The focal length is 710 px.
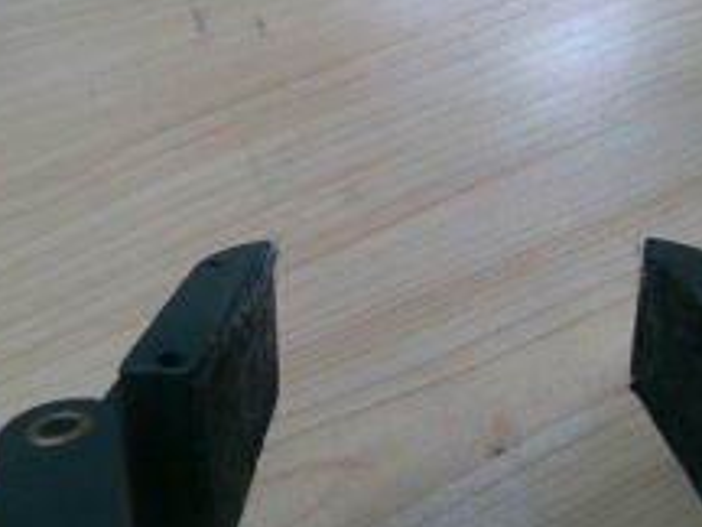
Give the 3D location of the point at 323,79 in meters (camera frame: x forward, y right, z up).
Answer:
(0.223, -0.009, 0.058)

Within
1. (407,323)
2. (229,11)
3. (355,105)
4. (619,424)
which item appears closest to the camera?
(619,424)

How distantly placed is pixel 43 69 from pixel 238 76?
0.257 feet

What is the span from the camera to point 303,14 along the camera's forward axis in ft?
0.830

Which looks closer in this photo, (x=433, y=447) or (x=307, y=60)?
(x=433, y=447)

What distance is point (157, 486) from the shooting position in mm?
73

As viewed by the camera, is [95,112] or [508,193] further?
[95,112]

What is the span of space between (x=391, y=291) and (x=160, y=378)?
3.81 inches

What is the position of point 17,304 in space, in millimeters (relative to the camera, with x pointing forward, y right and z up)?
(181, -84, -10)

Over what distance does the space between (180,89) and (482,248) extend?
0.122 meters

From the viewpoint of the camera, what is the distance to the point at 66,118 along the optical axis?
23.4 cm

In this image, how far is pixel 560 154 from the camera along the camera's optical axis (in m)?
0.183

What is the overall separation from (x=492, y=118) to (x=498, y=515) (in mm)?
113

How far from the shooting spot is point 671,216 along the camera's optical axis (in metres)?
0.163

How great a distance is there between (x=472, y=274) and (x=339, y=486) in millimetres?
57

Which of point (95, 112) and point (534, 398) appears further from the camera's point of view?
point (95, 112)

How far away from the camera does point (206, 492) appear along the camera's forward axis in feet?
0.240

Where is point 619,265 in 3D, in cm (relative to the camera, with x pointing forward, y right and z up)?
(15.7, 6.1, 0.0)

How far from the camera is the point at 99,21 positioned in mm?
275

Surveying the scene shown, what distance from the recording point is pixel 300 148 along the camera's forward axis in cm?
20.3

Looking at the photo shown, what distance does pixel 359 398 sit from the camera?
0.479ft

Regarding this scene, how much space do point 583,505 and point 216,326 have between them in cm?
8.0

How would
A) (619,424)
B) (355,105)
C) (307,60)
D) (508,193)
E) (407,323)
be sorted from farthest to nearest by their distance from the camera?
1. (307,60)
2. (355,105)
3. (508,193)
4. (407,323)
5. (619,424)
